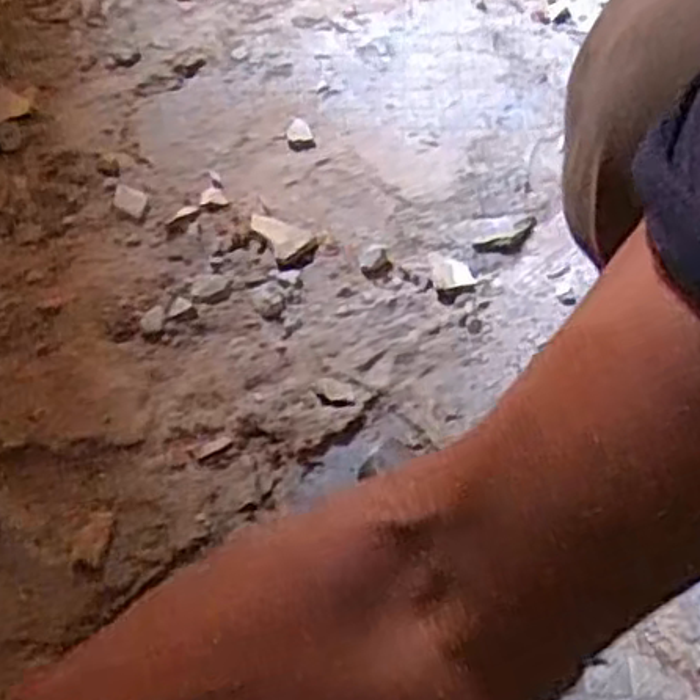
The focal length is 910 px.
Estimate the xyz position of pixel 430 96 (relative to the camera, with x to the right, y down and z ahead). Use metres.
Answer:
(0.073, -0.231, 0.816)

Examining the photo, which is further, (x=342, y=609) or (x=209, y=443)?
(x=209, y=443)

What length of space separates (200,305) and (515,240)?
10.06 inches

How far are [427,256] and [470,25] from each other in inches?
11.21

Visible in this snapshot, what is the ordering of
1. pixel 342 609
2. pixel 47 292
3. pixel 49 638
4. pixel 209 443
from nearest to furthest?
pixel 342 609 < pixel 49 638 < pixel 209 443 < pixel 47 292

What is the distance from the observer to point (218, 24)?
887 mm

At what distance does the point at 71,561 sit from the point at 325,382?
20.8 centimetres

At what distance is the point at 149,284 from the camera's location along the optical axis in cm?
71.2

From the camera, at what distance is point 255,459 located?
63.8 cm

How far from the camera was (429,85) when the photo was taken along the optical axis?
2.699 feet

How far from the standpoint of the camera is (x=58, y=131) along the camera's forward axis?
0.80 metres

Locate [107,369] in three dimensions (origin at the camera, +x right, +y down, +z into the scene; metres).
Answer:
(-0.180, 0.014, 0.674)

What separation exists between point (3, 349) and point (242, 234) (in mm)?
204

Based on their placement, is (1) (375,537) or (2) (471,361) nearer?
(1) (375,537)

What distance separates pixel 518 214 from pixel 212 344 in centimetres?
27.0

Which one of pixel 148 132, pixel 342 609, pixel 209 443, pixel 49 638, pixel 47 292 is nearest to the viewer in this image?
pixel 342 609

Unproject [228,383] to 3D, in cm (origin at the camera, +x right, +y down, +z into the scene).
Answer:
(-8.9, 2.3, 66.8)

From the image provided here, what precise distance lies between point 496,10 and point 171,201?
37.6cm

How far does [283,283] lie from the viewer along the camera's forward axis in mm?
703

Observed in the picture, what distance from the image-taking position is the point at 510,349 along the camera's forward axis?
0.67 m

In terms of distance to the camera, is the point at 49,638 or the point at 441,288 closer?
the point at 49,638

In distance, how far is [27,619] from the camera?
588 mm

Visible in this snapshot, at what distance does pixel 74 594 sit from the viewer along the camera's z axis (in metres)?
0.60
